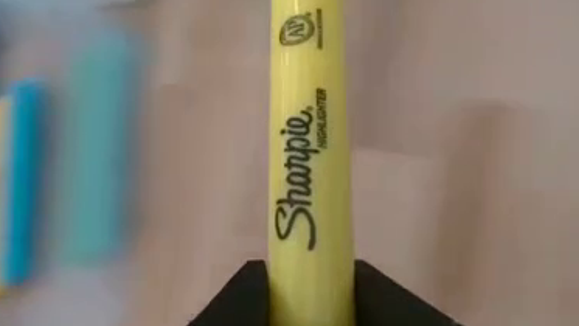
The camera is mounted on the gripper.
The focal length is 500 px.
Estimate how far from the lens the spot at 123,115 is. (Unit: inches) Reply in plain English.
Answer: The camera is 10.9 in from the spot at 123,115.
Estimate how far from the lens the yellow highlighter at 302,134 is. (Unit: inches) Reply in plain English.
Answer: The camera is 3.9 in from the yellow highlighter at 302,134.
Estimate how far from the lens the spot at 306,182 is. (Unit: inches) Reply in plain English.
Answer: The camera is 3.8 in from the spot at 306,182.
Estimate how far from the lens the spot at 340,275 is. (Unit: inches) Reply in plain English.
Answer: The camera is 3.5 in from the spot at 340,275.
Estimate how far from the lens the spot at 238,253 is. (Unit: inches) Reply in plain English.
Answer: The camera is 9.6 in from the spot at 238,253.
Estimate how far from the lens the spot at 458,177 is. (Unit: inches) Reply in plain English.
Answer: The camera is 8.4 in from the spot at 458,177.
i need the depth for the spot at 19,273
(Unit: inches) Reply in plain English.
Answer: That's 11.1 in.
